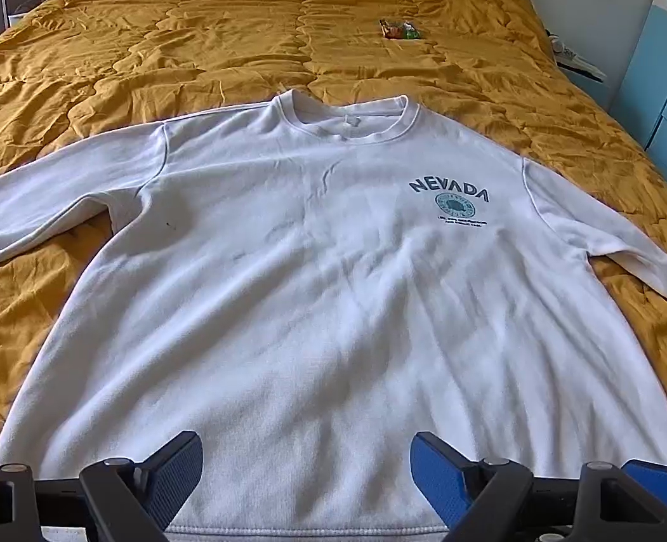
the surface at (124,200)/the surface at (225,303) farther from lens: The surface at (124,200).
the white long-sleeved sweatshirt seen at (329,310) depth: 0.37 m.
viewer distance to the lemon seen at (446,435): Not visible.
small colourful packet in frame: YES.
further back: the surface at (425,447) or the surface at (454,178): The surface at (454,178).
